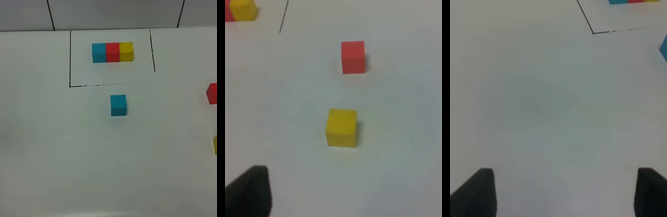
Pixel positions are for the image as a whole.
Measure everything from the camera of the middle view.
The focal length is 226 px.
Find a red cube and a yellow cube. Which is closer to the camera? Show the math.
Red cube: pixel (353, 57), depth ~ 38.6 cm
Yellow cube: pixel (341, 128), depth ~ 31.7 cm
Comparison: 31.7 < 38.6
Closer to the camera: yellow cube
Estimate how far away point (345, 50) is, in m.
0.392
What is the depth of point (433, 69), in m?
0.420
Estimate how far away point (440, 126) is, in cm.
35.5
